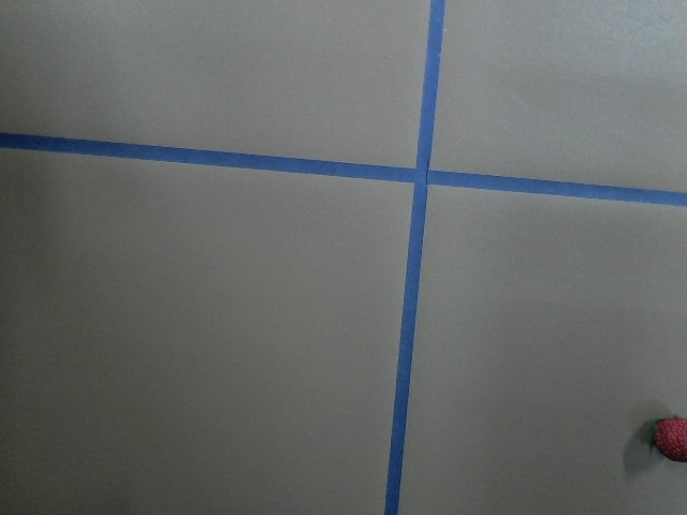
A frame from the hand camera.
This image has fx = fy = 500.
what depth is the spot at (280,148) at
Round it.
~35 cm.
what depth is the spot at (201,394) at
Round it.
~36 cm.
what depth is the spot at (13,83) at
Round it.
~34 cm.
